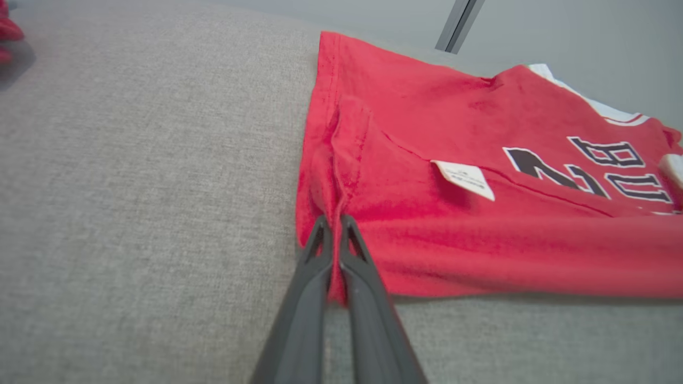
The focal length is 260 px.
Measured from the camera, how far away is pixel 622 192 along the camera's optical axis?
0.175 meters

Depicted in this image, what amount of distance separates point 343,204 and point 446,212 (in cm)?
5.9

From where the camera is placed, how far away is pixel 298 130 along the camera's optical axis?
161mm

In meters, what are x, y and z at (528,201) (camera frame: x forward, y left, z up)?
(0.152, -0.110, -0.010)

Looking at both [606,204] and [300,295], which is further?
[606,204]

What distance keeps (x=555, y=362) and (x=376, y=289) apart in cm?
11.1

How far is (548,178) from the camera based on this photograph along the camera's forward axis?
168 millimetres

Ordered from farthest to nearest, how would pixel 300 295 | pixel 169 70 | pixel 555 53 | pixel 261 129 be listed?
1. pixel 555 53
2. pixel 169 70
3. pixel 261 129
4. pixel 300 295

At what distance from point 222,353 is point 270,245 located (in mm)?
42

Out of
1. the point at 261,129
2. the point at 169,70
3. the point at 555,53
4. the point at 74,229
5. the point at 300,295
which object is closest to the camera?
the point at 300,295

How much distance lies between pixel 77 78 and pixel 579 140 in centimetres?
36.6

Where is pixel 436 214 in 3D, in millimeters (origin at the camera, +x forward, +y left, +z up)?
(134, -49, -15)

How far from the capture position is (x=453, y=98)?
0.702ft

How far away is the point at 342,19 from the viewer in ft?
1.792

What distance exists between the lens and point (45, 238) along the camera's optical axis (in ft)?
0.325

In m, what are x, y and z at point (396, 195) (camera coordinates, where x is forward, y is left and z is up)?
(0.133, -0.028, -0.005)

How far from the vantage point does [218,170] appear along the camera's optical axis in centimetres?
13.3

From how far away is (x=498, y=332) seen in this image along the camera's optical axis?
11.4 cm

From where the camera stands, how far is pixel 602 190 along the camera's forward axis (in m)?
0.172

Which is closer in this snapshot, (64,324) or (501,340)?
(64,324)

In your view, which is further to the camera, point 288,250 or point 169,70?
point 169,70

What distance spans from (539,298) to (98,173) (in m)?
0.220

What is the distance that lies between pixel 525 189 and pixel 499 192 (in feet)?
0.068
